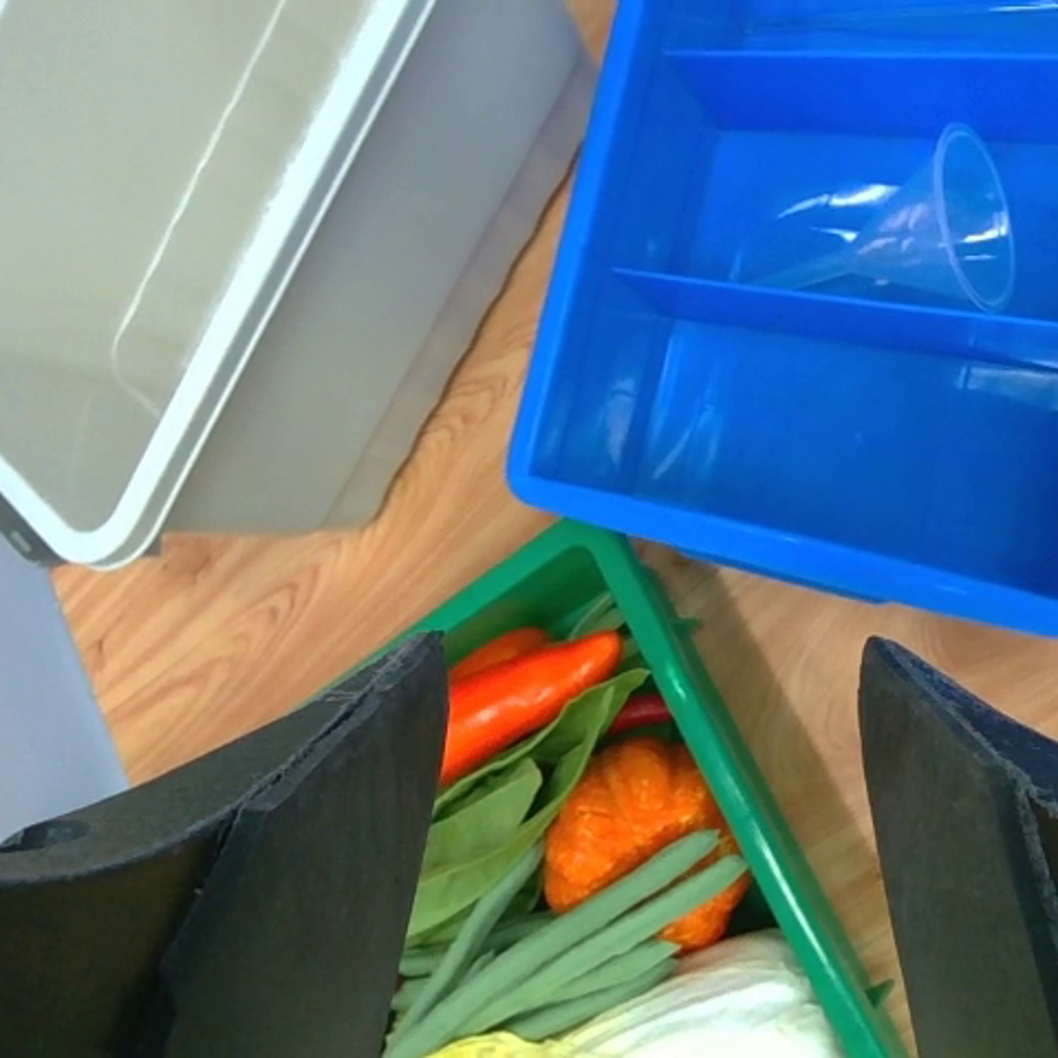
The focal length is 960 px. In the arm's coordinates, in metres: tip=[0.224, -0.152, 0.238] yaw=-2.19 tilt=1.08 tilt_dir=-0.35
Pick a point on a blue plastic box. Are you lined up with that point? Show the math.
Blue plastic box: at (873, 441)
Going straight down, the gripper lands at: (922, 659)
Offset right in the image: about -0.015 m
Offset up in the image: about 0.083 m
Image right, in the arm's axes = (cos(yaw), sin(yaw)) = (cos(-2.19), sin(-2.19)) = (-0.580, -0.814)
Image up, in the arm's axes = (-sin(yaw), cos(yaw)) = (0.814, -0.580)
Move = offset right * image right + offset up * image up = -0.015 * (-0.580, -0.814) + 0.083 * (0.814, -0.580) = (0.076, -0.036) m
New position = tip + move = (0.224, -0.152) + (0.076, -0.036) = (0.300, -0.188) m
Length of the move = sqrt(0.076^2 + (-0.036)^2) = 0.084 m
Lined up (within 0.02 m)? 0.084 >= 0.02, so no
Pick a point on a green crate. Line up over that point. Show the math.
Green crate: at (576, 563)
Going straight down, the gripper lands at: (922, 659)
Offset right in the image: about -0.118 m
Offset up in the image: about 0.035 m
Image right, in the arm's axes = (cos(yaw), sin(yaw)) = (cos(-2.19), sin(-2.19)) = (-0.580, -0.814)
Image up, in the arm's axes = (-sin(yaw), cos(yaw)) = (0.814, -0.580)
Move = offset right * image right + offset up * image up = -0.118 * (-0.580, -0.814) + 0.035 * (0.814, -0.580) = (0.097, 0.076) m
New position = tip + move = (0.224, -0.152) + (0.097, 0.076) = (0.321, -0.076) m
Length of the move = sqrt(0.097^2 + 0.076^2) = 0.123 m
Lined up to begin with (within 0.02 m)? 0.123 >= 0.02, so no
